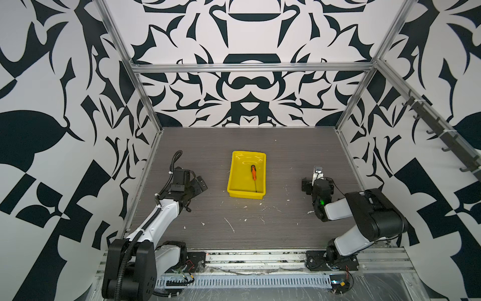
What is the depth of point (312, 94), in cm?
110.3
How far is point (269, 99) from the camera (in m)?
1.121
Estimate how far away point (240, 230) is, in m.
0.837
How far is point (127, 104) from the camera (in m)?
0.952
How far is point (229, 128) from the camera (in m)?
1.262
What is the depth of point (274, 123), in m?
1.267
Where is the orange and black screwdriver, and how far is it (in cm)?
(253, 168), 100.9 cm
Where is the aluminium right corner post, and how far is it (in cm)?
(365, 80), 99.6 cm
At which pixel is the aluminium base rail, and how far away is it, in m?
(377, 260), 0.766 m
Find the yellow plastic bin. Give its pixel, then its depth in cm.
(241, 184), 98.9 cm
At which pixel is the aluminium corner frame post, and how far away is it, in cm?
(146, 100), 109.4 cm
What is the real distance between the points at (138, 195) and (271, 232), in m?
0.703
